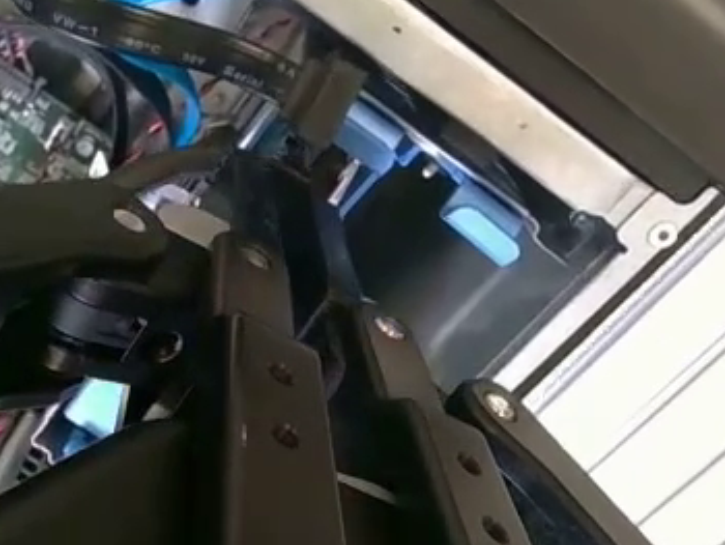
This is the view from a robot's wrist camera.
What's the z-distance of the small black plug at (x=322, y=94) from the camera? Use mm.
Approximately 129 mm

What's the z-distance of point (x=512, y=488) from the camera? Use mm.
Approximately 115 mm

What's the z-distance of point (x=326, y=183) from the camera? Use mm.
Approximately 168 mm

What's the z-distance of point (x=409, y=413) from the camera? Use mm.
Approximately 103 mm

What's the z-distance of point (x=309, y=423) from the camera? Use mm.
Approximately 89 mm

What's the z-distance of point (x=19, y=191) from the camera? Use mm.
Approximately 99 mm

